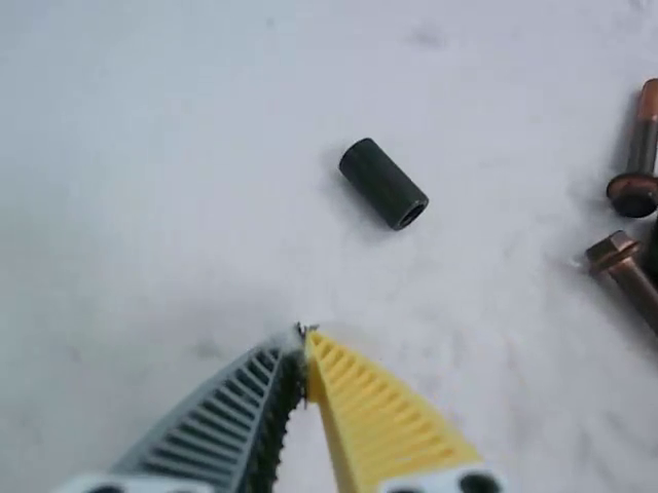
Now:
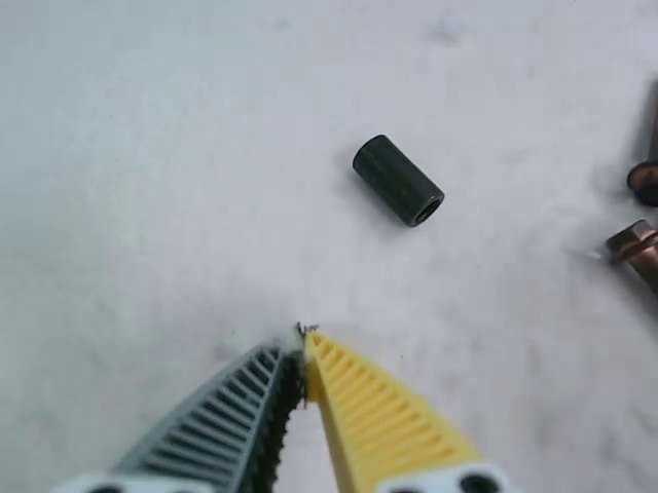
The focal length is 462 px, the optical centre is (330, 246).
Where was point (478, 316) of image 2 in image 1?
[461, 321]
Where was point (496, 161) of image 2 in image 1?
[480, 168]
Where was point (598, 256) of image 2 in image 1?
[578, 265]
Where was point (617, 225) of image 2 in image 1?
[596, 235]
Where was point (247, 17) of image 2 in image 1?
[236, 15]
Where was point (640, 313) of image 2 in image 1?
[616, 320]
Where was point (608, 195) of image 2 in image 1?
[588, 205]
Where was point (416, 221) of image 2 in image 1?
[401, 225]
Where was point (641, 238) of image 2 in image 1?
[619, 249]
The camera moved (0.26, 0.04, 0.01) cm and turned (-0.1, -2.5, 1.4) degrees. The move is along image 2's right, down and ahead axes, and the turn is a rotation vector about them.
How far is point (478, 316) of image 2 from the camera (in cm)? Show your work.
Match in image 1: (461, 321)
Lens distortion: small
With the camera's turn undone = (461, 321) rotated by (0.1, 2.5, -1.4) degrees = (485, 318)
Disparity in x = 485 − 478 = 7 px, too small to triangulate
Estimated depth ≈ 17.2 cm
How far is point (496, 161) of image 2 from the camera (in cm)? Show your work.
Match in image 1: (480, 168)
Lens distortion: small
With the camera's turn undone = (480, 168) rotated by (0.1, 2.5, -1.4) degrees = (501, 162)
Disparity in x = 501 − 496 = 5 px, too small to triangulate
Estimated depth ≈ 20.0 cm
